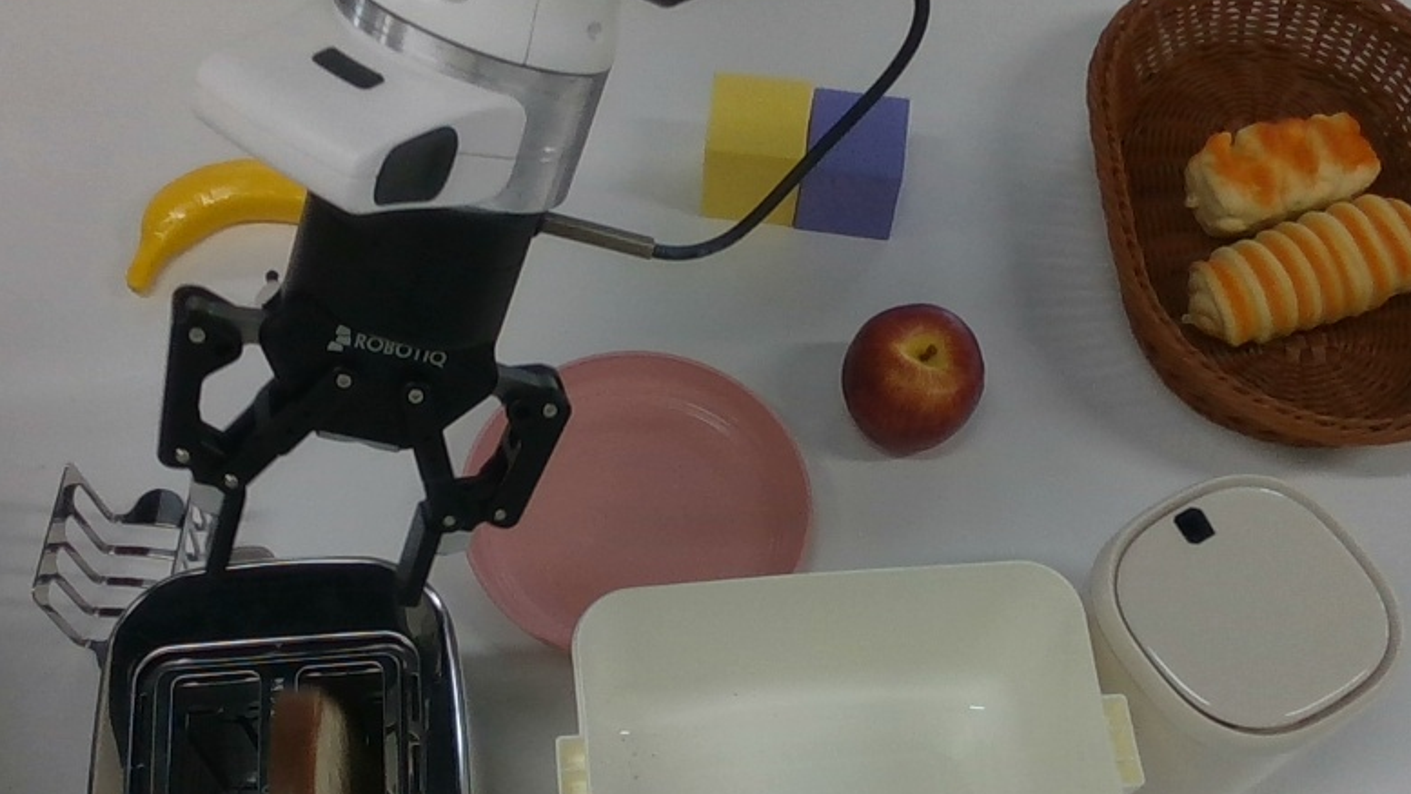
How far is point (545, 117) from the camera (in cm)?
49.1
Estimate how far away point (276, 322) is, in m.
0.54
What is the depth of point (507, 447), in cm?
59.8
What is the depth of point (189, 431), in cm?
55.6
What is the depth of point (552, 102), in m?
0.49
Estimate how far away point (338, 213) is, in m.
0.51
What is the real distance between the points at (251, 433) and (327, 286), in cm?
7.0
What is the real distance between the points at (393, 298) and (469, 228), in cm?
3.4
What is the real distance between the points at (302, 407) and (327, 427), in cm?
1.6
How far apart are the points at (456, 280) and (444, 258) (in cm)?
0.9
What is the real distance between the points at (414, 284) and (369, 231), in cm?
2.1
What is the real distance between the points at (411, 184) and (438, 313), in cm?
6.3
